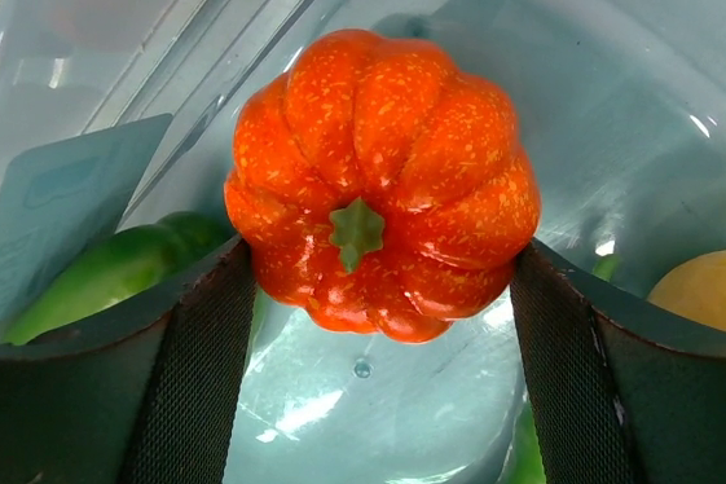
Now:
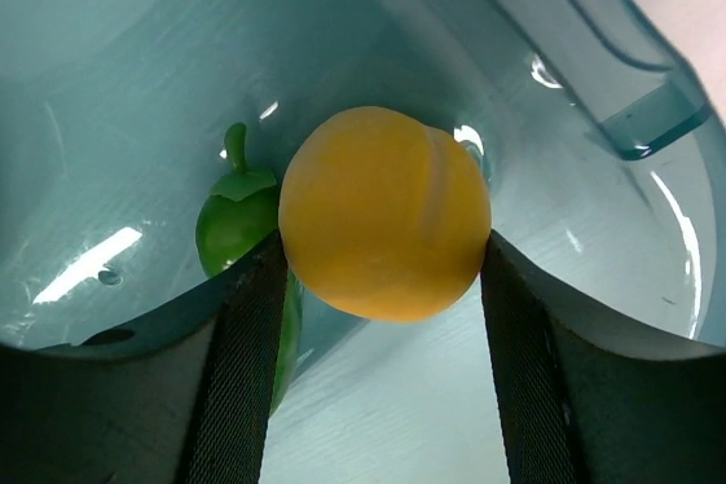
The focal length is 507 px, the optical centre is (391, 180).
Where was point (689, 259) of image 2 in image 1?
out of view
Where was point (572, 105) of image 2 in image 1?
out of view
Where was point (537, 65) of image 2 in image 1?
out of view
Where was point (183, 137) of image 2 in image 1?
hidden
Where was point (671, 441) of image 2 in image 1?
on the gripper
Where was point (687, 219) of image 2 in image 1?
out of view
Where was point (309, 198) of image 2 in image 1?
moved
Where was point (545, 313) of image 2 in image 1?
on the gripper
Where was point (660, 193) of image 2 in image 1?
out of view
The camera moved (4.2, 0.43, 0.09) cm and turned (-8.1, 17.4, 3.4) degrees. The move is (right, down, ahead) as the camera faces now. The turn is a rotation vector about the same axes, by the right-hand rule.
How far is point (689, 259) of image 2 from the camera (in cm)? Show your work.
Same point in image 1: out of view, so can't triangulate
Depth by eye: about 20.9 cm
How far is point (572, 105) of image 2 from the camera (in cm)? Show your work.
Same point in image 1: out of view, so can't triangulate
Depth by eye: about 16.9 cm
